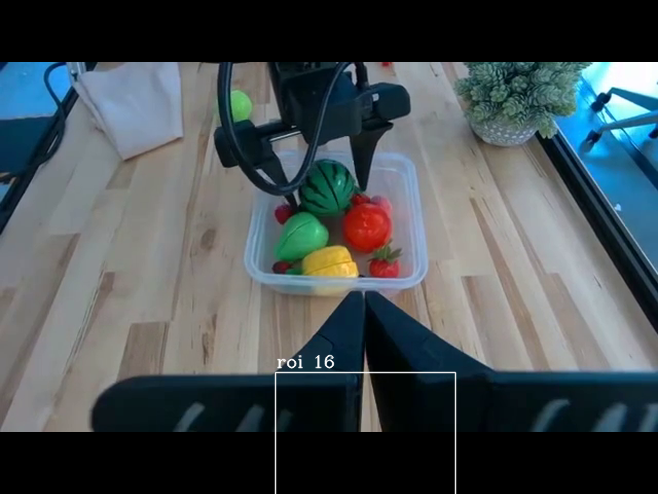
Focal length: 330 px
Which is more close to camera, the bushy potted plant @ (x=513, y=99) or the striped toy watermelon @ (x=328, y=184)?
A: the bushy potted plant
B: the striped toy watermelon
B: the striped toy watermelon
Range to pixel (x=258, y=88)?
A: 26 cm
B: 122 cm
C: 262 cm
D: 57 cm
D: 57 cm
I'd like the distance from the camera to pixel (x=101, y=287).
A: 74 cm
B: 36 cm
B: 36 cm
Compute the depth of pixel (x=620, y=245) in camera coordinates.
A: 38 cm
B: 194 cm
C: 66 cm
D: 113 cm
A: 38 cm
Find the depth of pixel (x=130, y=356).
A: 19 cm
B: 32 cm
B: 32 cm
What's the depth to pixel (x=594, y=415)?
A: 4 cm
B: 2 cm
A: 4 cm
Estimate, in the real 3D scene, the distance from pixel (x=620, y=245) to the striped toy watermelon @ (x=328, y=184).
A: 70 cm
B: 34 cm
B: 34 cm
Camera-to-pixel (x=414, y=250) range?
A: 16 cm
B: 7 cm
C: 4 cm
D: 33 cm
D: 33 cm
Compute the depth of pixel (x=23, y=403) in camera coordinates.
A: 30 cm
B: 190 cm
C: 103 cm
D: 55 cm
A: 30 cm
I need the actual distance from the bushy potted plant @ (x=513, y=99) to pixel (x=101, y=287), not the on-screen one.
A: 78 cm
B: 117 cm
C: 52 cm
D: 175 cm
C: 52 cm
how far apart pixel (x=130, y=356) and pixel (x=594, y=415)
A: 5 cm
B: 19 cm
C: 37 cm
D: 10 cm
C: 37 cm
